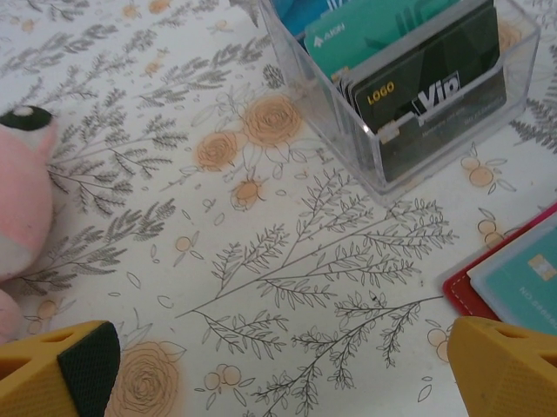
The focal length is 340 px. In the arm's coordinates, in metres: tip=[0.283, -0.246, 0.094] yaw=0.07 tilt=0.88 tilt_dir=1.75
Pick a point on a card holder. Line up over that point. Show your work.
Card holder: pixel (466, 280)
Where the gripper would land: (306, 348)
Offset right in the image ~ 0.079 m
Offset up in the image ~ 0.030 m
Image right, in the arm's axes = (cos(yaw), sin(yaw)) = (cos(0.07), sin(0.07)) = (0.998, 0.070)
Image up, in the arm's axes = (-sin(yaw), cos(yaw)) = (-0.070, 0.998)
Move = offset right * image right + offset up * image up = 0.079 * (0.998, 0.070) + 0.030 * (-0.070, 0.998) = (0.077, 0.035) m
Target = tip + move = (0.283, -0.246) + (0.077, 0.035) = (0.360, -0.211) m
Length of the move = sqrt(0.077**2 + 0.035**2) = 0.085 m
Already lined up (within 0.02 m)? 0.085 >= 0.02, so no
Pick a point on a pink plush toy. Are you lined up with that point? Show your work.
Pink plush toy: pixel (22, 200)
Where the gripper would land: (306, 348)
Offset right in the image ~ -0.140 m
Offset up in the image ~ 0.072 m
Image right, in the arm's axes = (cos(yaw), sin(yaw)) = (cos(0.07), sin(0.07)) = (0.998, 0.070)
Image up, in the arm's axes = (-sin(yaw), cos(yaw)) = (-0.070, 0.998)
Move = offset right * image right + offset up * image up = -0.140 * (0.998, 0.070) + 0.072 * (-0.070, 0.998) = (-0.145, 0.062) m
Target = tip + move = (0.283, -0.246) + (-0.145, 0.062) = (0.138, -0.184) m
Length of the move = sqrt((-0.145)**2 + 0.062**2) = 0.158 m
Lined up (within 0.02 m)? 0.158 >= 0.02, so no
